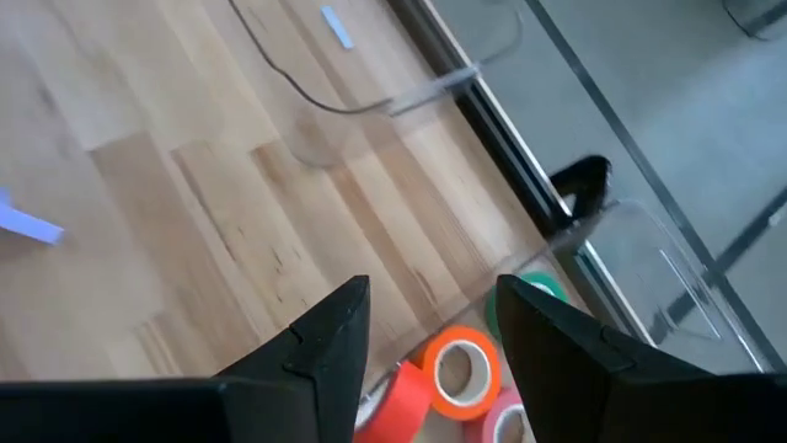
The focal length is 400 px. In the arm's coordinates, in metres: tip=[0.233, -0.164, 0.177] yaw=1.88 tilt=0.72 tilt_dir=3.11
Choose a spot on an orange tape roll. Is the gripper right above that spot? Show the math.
Orange tape roll: pixel (459, 369)
Where the gripper would land: (339, 326)
Offset right in the image ≈ 0.092 m
Offset up in the image ≈ -0.030 m
Image right, in the arm's axes = (cos(yaw), sin(yaw)) = (cos(1.88), sin(1.88)) = (-0.304, 0.953)
Image up, in the arm's axes = (-sin(yaw), cos(yaw)) = (-0.953, -0.304)
Move = offset right × image right + offset up × image up = 0.092 × (-0.304, 0.953) + (-0.030) × (-0.953, -0.304) = (0.001, 0.097) m
Goal = tip + move = (0.233, -0.164) + (0.001, 0.097) = (0.234, -0.067) m
Distance to move = √(0.001² + 0.097²) = 0.097 m
Lined up (within 0.02 m)? 0.097 ≥ 0.02, so no
